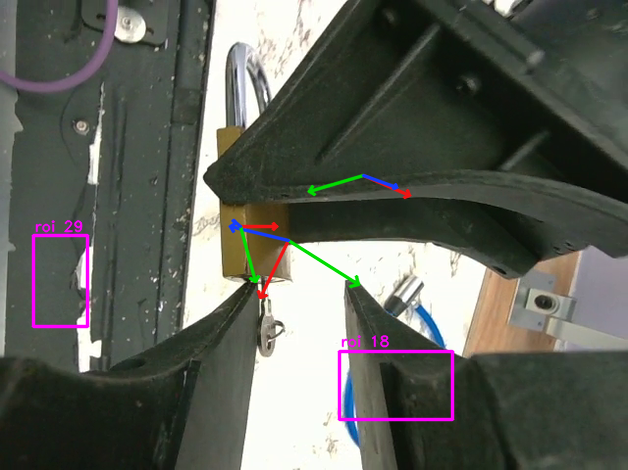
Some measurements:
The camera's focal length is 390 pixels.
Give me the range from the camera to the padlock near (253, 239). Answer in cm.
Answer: 12.5 cm
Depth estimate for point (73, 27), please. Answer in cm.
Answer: 32.7 cm
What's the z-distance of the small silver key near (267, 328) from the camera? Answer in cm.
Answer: 14.7 cm
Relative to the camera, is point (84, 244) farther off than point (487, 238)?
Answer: Yes
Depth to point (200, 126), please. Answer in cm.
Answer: 38.9 cm
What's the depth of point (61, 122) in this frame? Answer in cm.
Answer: 33.1 cm
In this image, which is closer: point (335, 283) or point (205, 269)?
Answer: Point (205, 269)
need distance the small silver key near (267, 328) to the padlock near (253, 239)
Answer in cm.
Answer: 4.0 cm
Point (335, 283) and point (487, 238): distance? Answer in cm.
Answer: 31.7 cm
